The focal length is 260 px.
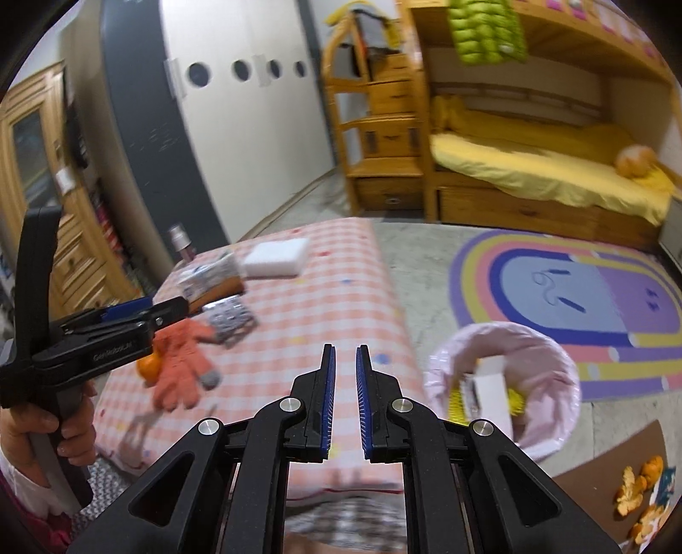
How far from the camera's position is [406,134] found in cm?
134.1

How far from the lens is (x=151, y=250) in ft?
3.55

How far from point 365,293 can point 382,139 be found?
4.705 feet

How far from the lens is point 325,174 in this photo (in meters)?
2.30

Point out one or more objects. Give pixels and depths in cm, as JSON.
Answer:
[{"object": "small orange", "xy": [149, 367], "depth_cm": 25.7}, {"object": "checked table", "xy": [324, 298], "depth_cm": 33.3}, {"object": "pink liner", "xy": [529, 362], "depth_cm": 39.8}, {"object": "bunk bed", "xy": [533, 171], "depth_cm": 89.0}, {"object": "small bottle", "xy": [181, 243], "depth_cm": 49.4}, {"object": "rainbow rug", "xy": [567, 298], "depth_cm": 71.7}]

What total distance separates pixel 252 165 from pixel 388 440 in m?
1.73

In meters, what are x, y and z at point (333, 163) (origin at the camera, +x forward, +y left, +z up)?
(2.396, 0.107, 1.248)

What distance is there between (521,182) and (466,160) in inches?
11.00

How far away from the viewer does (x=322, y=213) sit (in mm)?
1686

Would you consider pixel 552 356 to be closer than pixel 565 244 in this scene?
Yes

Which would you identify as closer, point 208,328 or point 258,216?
point 208,328

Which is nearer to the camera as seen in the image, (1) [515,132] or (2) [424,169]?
(2) [424,169]

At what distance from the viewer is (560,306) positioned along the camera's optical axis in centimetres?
70.7

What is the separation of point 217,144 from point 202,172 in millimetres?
200

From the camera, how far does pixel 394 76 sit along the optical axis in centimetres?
158.2

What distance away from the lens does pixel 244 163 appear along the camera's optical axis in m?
1.40

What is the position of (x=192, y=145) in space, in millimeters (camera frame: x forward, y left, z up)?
(1036, 776, 738)

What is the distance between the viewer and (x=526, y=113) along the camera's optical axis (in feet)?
5.14
